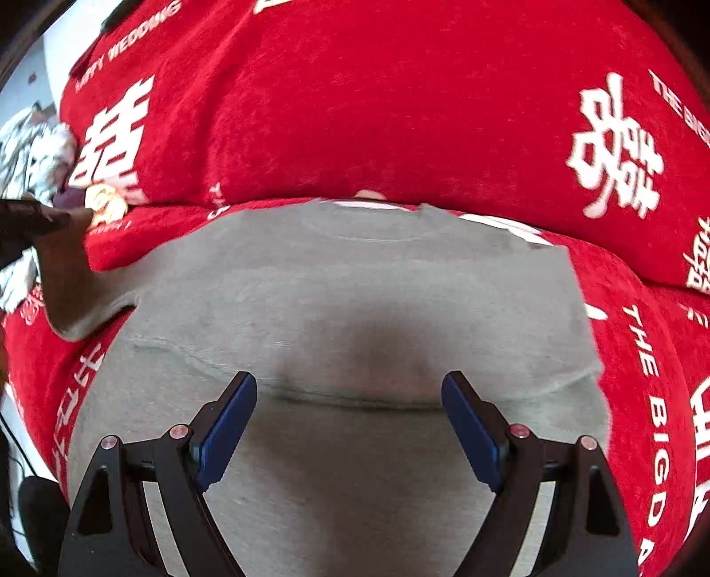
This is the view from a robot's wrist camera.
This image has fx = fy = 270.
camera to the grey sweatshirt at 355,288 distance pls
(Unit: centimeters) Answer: 21.8 cm
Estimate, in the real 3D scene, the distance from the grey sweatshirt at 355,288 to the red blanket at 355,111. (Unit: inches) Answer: 7.9 in
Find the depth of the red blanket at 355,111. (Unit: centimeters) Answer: 24.5 cm
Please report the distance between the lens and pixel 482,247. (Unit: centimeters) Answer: 24.5 cm
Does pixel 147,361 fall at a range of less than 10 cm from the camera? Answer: nope
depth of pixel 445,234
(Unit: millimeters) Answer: 264 mm
